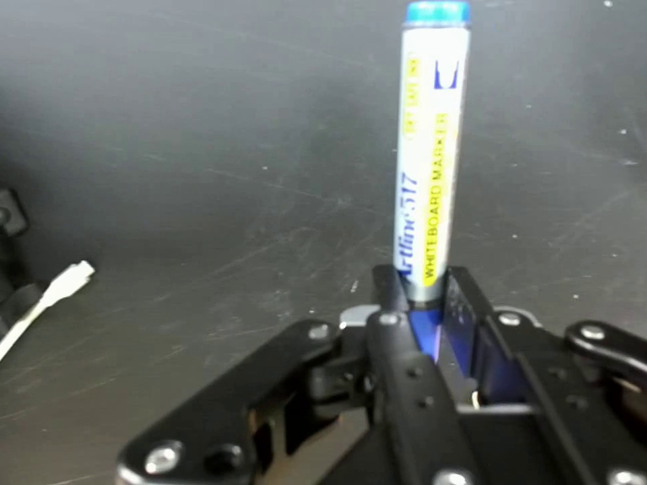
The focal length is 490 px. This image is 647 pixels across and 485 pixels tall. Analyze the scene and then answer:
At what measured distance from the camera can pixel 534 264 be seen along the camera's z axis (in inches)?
10.74

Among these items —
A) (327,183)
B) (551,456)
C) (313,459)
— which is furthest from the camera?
(313,459)

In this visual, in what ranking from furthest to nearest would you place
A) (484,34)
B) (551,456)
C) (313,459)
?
1. (313,459)
2. (484,34)
3. (551,456)

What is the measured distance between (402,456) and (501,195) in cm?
20.5

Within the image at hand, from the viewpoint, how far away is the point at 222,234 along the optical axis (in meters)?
0.267

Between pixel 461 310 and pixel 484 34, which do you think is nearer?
pixel 461 310

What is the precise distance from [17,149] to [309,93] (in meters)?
0.146

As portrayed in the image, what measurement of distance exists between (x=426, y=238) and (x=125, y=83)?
163 millimetres

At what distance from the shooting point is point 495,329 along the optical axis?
0.124m

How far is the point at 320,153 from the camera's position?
0.809 ft

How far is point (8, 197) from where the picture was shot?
0.253 meters

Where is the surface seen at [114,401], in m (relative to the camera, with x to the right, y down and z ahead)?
(-0.134, 0.102, 0.319)

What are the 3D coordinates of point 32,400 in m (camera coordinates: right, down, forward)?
(-0.185, 0.101, 0.318)

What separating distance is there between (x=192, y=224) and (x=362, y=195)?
92mm

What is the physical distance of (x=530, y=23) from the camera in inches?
8.63

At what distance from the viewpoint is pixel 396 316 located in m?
0.128

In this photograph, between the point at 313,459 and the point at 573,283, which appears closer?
the point at 573,283

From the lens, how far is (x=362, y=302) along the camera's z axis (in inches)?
11.22

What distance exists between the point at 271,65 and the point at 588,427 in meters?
0.198

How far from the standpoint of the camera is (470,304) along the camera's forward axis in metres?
0.141

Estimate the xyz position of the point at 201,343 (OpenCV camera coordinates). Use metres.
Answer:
(-0.073, 0.061, 0.299)

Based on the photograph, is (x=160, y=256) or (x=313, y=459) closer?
(x=160, y=256)

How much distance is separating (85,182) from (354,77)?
14.5cm
